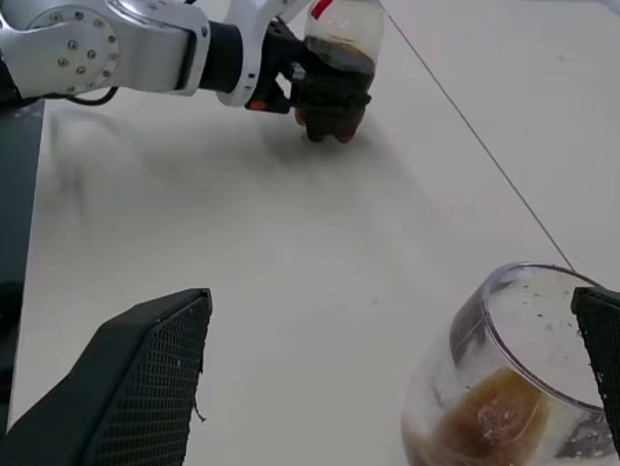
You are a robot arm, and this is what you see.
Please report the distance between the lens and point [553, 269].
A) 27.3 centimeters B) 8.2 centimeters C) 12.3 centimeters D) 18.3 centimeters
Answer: D
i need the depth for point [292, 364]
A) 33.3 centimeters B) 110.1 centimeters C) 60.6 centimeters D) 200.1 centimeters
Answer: A
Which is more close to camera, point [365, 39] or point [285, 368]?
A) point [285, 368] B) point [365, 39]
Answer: A
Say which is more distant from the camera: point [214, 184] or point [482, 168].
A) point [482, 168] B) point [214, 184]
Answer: A
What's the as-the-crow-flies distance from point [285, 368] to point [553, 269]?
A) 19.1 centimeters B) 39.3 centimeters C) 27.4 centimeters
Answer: A
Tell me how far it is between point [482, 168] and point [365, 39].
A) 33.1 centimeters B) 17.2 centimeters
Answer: B
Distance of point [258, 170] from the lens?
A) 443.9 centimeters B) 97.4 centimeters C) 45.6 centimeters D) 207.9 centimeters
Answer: C
